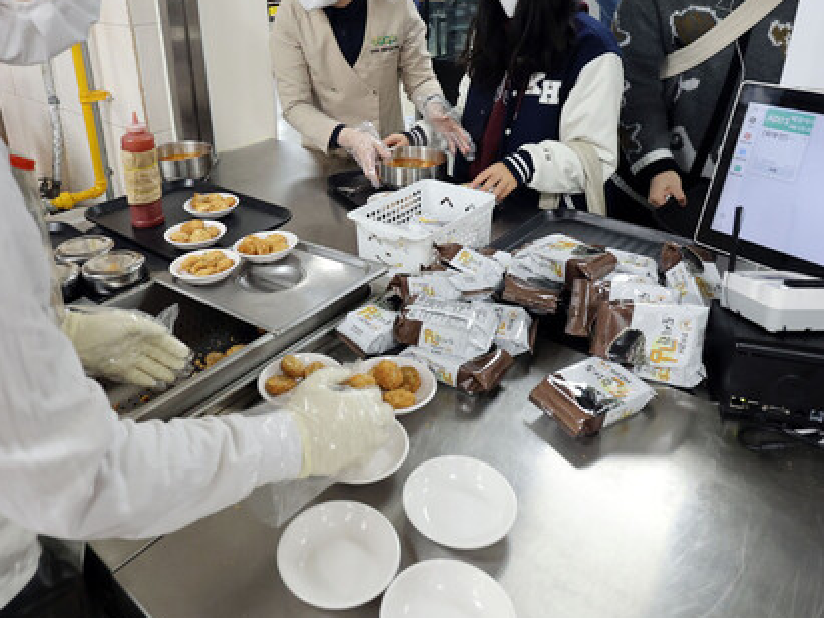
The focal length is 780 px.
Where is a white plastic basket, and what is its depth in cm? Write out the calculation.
Pixel: (422, 223)
Edges: (355, 237), (494, 207)
Size in the image = √((494 − 355)² + (237 − 207)²) = 142 px
True size ≈ 21.0 cm
Depth = focal length × true size / size in the image = 780 × 21.0 / 142 = 115.4 cm
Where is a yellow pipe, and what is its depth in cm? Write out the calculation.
Pixel: (91, 129)
Edges: (79, 203), (87, 43)
Size in the image = √((87 − 79)² + (203 − 43)²) = 160 px
True size ≈ 38.9 cm
Depth = focal length × true size / size in the image = 780 × 38.9 / 160 = 189.6 cm
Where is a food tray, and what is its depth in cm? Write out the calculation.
Pixel: (175, 213)
Edges: (91, 221), (289, 211)
Size in the image = √((289 − 91)² + (221 − 211)²) = 198 px
True size ≈ 35.3 cm
Depth = focal length × true size / size in the image = 780 × 35.3 / 198 = 139.1 cm
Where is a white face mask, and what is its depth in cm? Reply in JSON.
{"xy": [35, 15], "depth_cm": 69.7}
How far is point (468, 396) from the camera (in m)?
0.901
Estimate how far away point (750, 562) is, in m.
0.708
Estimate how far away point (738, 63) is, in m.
1.357
